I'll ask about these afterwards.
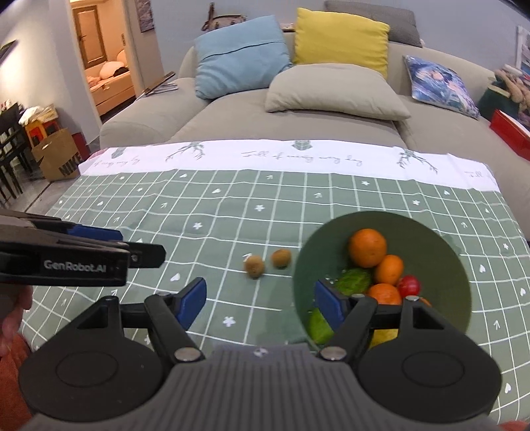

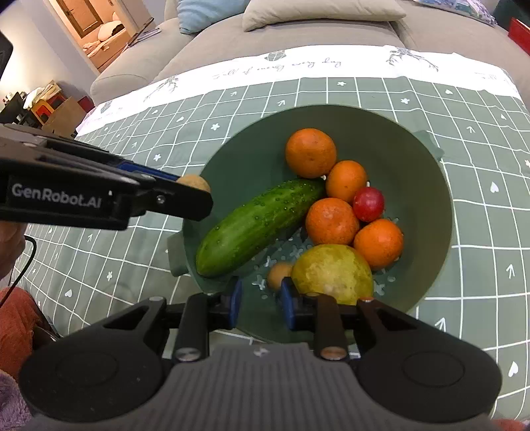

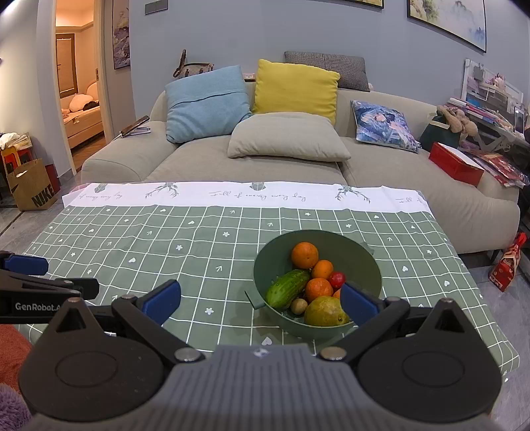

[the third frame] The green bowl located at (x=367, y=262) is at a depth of 37.4 cm.
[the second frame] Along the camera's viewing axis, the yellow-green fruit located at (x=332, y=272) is 14.9 cm out.
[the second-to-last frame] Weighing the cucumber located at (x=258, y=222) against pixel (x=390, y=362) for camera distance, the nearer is pixel (x=390, y=362).
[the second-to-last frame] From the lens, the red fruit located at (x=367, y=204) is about 18.5 cm away.
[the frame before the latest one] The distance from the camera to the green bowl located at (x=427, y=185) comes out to 15.5 cm.
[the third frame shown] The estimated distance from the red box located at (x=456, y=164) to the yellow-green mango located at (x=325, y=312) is 98.7 cm.
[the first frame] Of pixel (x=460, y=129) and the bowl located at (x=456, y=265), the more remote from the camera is pixel (x=460, y=129).
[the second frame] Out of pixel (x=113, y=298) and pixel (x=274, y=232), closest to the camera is pixel (x=274, y=232).
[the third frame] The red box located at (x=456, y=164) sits 81.3 cm from the camera.
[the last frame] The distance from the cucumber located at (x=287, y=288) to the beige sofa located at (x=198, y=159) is 72.3 cm.
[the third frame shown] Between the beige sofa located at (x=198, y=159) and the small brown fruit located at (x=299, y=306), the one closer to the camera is the small brown fruit.
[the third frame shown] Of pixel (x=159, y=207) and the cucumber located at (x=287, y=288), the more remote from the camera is pixel (x=159, y=207).
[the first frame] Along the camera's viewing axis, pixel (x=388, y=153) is 52.3 cm out.
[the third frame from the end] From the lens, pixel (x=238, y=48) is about 90.6 cm away.
